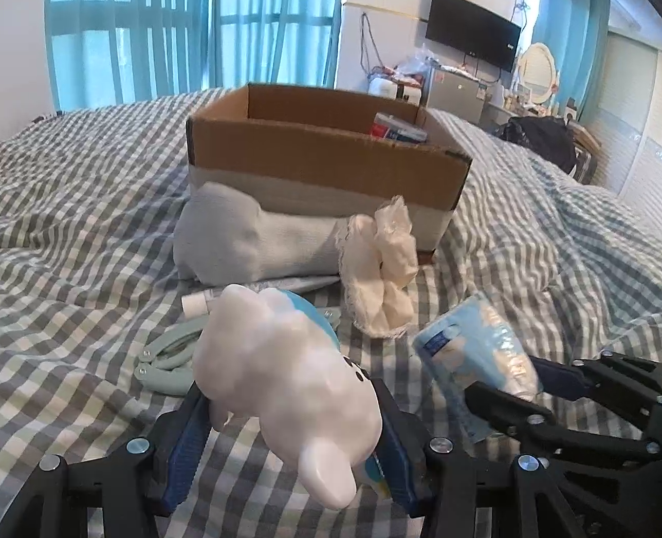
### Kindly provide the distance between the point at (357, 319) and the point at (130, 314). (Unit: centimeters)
I'd say 16.8cm.

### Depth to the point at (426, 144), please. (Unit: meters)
About 0.321m.

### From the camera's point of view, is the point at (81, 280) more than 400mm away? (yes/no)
No.

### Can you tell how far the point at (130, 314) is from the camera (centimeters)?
Close to 20.2cm.

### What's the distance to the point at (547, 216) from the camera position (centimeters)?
Close to 38.2cm.

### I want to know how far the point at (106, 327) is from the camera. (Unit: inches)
The point at (106, 327) sits about 7.3in away.

